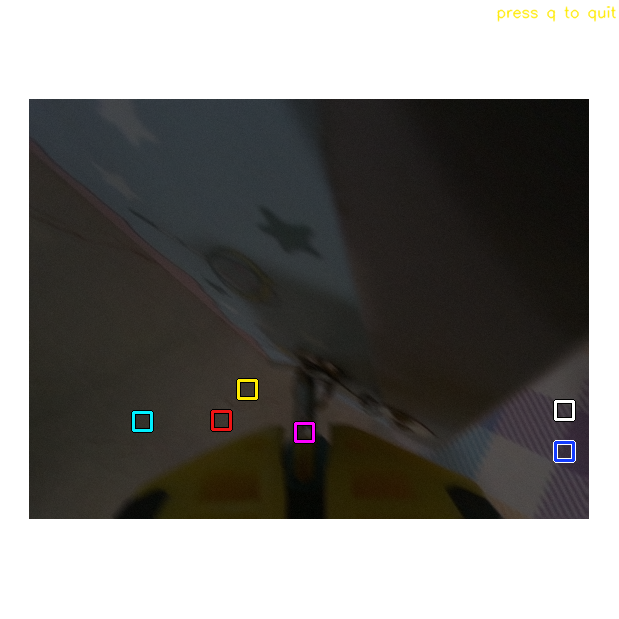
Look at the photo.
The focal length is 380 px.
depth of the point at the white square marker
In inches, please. That's 23.0 in.
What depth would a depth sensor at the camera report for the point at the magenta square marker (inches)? It's roughly 3.2 in from the lens.
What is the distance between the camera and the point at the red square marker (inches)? 5.8 in, roughly.
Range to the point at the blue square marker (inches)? 22.3 in, roughly.
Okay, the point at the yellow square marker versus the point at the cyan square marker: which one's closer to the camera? The point at the cyan square marker, I think.
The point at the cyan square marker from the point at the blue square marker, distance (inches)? Estimated: 25.7 in.
